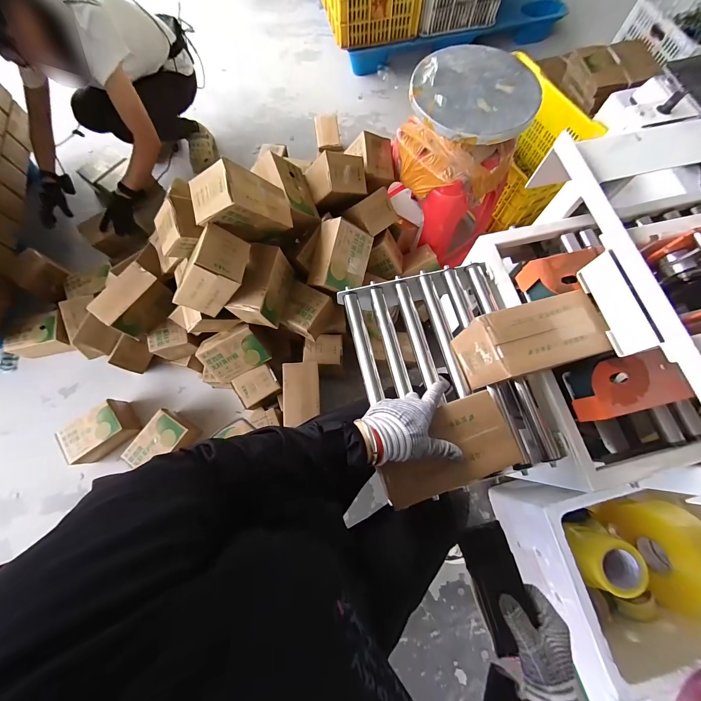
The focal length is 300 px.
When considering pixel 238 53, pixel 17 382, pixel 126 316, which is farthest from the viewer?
pixel 238 53

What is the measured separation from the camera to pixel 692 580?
0.730 meters

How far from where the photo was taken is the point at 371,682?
0.640ft

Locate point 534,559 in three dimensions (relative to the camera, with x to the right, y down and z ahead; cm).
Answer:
(49.7, 56.5, 81.7)

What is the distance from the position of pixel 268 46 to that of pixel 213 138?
647 millimetres

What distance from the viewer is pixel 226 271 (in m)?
0.646

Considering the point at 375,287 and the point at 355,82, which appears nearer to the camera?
the point at 375,287

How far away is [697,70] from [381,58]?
1.231m

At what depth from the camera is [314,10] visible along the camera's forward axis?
172.6 cm

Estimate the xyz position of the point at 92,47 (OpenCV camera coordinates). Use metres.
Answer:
(-0.737, -0.864, 0.863)

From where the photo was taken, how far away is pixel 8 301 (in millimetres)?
1049

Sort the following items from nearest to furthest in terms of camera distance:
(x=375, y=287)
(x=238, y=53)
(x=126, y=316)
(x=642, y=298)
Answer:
1. (x=642, y=298)
2. (x=375, y=287)
3. (x=126, y=316)
4. (x=238, y=53)

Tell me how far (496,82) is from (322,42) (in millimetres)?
1484

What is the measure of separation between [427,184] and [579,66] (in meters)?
1.007

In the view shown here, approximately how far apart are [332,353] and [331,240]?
330mm

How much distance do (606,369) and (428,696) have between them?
101.8 centimetres

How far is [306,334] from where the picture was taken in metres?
0.839

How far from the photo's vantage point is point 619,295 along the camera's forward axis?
0.418 meters

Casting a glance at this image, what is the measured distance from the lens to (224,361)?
34.85 inches

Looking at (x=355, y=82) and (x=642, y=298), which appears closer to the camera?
(x=642, y=298)

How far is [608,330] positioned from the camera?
1.451ft

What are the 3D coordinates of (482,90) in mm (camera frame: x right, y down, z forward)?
(317, -627, 728)

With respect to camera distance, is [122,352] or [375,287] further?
[122,352]
